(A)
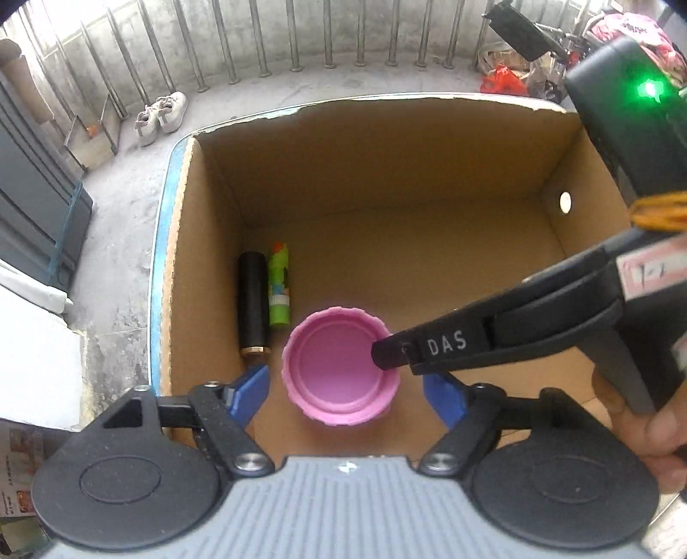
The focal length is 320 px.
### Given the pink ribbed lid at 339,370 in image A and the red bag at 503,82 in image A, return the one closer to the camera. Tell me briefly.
the pink ribbed lid

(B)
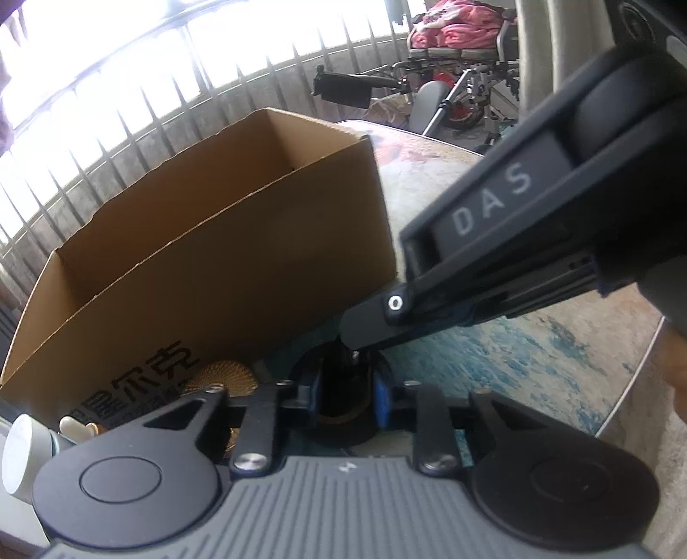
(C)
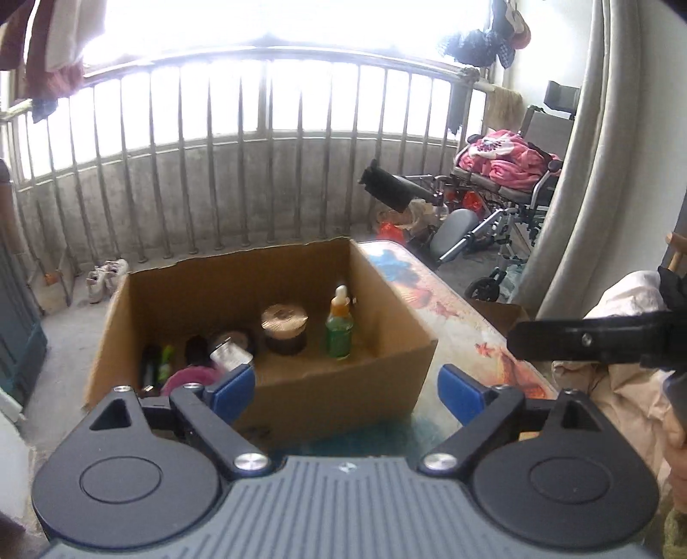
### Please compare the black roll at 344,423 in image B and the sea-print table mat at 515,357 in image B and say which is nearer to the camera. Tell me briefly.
The black roll is nearer the lens.

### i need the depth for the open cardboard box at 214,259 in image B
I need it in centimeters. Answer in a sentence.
The open cardboard box at 214,259 in image B sits about 15.1 cm away.

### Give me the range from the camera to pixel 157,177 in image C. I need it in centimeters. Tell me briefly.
Estimated at 132.7 cm.

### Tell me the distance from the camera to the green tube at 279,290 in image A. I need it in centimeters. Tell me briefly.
25.3 cm, roughly.

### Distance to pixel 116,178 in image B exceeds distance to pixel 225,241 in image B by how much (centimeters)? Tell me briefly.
Estimated 105.7 cm.

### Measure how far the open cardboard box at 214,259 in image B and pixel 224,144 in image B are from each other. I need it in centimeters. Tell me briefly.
About 21.5 cm apart.

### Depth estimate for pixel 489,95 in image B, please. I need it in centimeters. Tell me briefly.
86.0 cm.

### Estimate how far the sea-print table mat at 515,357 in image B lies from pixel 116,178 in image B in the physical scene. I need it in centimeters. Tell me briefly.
Straight line: 170.5 cm.

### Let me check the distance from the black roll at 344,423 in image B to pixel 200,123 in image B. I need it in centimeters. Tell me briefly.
Somewhere around 159.1 cm.

